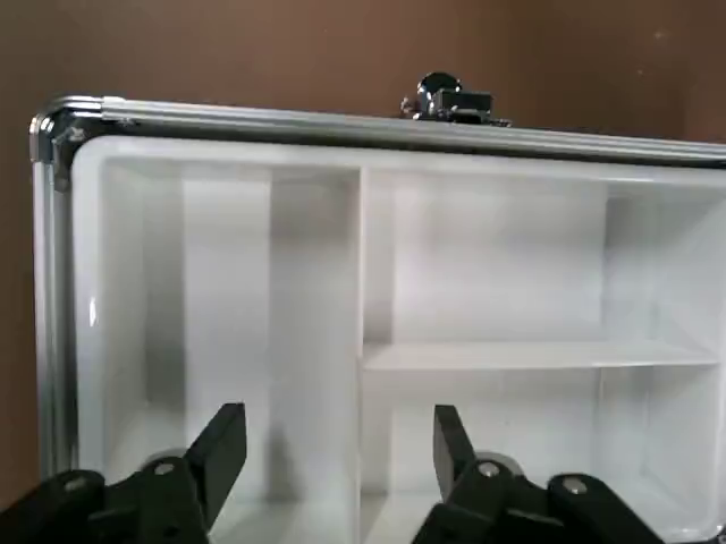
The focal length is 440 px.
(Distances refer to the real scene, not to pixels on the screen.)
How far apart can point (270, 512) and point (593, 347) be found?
14.9 cm

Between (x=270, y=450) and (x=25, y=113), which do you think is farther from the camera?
(x=25, y=113)

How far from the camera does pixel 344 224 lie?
17.0 centimetres

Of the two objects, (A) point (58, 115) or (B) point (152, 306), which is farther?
(B) point (152, 306)

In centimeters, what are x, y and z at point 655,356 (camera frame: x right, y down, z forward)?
(11.7, 3.1, 17.6)

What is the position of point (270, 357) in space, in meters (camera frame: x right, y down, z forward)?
(-0.037, 0.031, 0.174)

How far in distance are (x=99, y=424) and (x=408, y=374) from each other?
0.110 metres

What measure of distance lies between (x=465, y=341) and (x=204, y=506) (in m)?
0.115

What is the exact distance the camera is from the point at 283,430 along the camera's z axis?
176mm

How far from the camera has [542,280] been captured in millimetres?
186

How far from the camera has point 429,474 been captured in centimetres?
18.5

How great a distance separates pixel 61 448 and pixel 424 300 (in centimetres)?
13.2

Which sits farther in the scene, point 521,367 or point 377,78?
point 377,78

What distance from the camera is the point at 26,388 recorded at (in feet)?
0.766

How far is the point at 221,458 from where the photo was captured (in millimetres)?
123

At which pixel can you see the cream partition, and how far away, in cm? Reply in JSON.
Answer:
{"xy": [454, 261], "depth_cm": 18.0}

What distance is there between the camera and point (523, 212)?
181 millimetres

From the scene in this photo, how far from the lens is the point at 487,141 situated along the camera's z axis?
0.471ft
